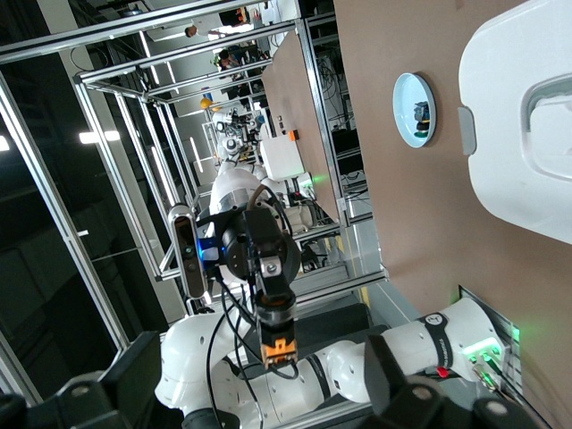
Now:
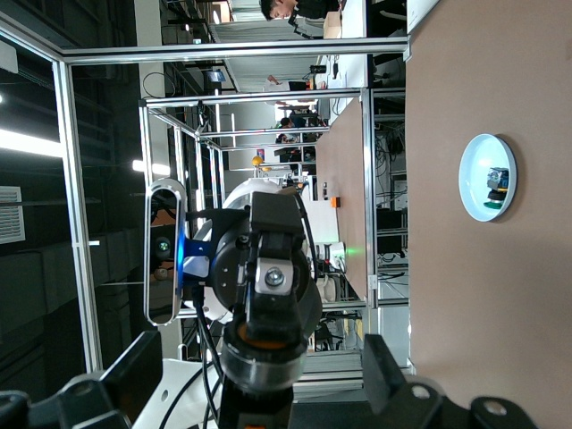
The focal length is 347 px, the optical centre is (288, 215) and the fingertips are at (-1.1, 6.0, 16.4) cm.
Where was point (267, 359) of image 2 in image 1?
[278, 310]
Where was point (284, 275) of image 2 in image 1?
[276, 265]
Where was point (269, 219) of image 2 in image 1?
[260, 235]
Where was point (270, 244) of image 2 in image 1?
[264, 249]
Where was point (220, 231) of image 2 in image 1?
[221, 229]
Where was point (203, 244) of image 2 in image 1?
[211, 239]
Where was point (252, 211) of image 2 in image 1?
[251, 229]
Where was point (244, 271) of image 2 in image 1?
[252, 264]
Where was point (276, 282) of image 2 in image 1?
[272, 269]
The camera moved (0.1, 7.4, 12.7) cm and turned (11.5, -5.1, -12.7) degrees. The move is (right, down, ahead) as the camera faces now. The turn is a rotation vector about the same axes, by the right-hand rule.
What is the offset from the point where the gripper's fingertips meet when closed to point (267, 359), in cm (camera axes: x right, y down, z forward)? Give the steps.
Same point in image 1: (278, 310)
Lens distortion: small
Without the rotation = (278, 310) rotated by (-11.5, 5.1, 12.7) degrees = (279, 388)
Shift in y = 388 − 359 = 29 px
Pixels from centre = 388 − 215 = 173 px
Depth = (focal length × move down − pixels from centre × move ahead) ÷ shift = (347 × 7.4 − 173 × 12.7) ÷ 29 = (2567.8 − 2197.1) ÷ 29 = 370.7 ÷ 29 = 12.8 cm
Right of the camera = (x − centre x) × depth ÷ focal length = (267 − 288) × 12.8 ÷ 347 = -0.8 cm
Down from the camera = (y − centre y) × depth ÷ focal length = (359 − 215) × 12.8 ÷ 347 = 5.3 cm
From the fingertips = (right, down, depth) − fingertips = (-0.8, 5.3, 12.8) − (-1.1, 6.0, 16.4) = (0.3, -0.7, -3.6) cm
Would the fingertips close on that exact spot? maybe
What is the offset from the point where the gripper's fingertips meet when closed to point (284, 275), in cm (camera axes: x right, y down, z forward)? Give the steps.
Same point in image 1: (276, 265)
Lens distortion: small
Without the rotation = (276, 265) rotated by (-11.5, 5.1, 12.7) degrees = (288, 338)
Shift in y = 338 − 275 = 63 px
Pixels from centre = 338 − 215 = 123 px
Depth = (focal length × move down − pixels from centre × move ahead) ÷ shift = (347 × 7.4 − 123 × 12.7) ÷ 63 = (2567.8 − 1562.1) ÷ 63 = 1005.7 ÷ 63 = 16.0 cm
Right of the camera = (x − centre x) × depth ÷ focal length = (284 − 288) × 16.0 ÷ 347 = -0.2 cm
Down from the camera = (y − centre y) × depth ÷ focal length = (275 − 215) × 16.0 ÷ 347 = 2.8 cm
From the fingertips = (right, down, depth) − fingertips = (-0.2, 2.8, 16.0) − (-1.1, 6.0, 16.4) = (0.9, -3.2, -0.4) cm
Would the fingertips close on that exact spot? no
